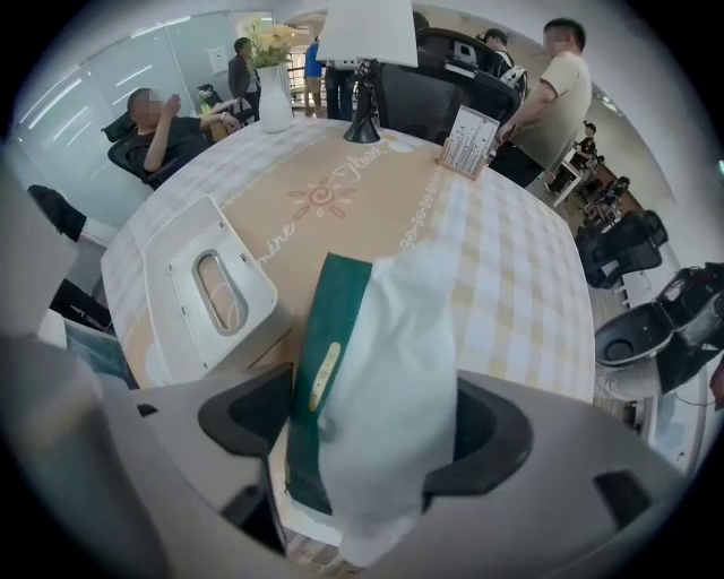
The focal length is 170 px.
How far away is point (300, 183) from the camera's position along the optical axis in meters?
0.274

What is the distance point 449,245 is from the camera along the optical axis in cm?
23.3

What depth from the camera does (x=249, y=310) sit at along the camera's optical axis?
17.3cm

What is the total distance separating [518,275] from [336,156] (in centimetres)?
42.4

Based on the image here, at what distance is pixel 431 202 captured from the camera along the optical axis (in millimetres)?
271

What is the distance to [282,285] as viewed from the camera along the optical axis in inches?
7.57

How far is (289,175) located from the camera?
286mm

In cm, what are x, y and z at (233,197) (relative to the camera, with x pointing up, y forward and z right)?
(16.7, 25.9, -24.0)

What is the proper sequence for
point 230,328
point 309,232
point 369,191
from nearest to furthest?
point 230,328
point 309,232
point 369,191

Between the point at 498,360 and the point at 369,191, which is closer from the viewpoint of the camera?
the point at 498,360

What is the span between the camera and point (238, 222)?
0.232 m

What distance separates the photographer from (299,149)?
0.337 meters

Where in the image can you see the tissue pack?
(379, 372)

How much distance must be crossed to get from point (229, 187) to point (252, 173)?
0.058 m

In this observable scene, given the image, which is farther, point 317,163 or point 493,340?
point 317,163

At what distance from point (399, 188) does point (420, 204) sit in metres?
0.050

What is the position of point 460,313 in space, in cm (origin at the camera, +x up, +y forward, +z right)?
(-3.5, 19.1, 12.3)

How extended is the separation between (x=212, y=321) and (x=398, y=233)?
0.268 m
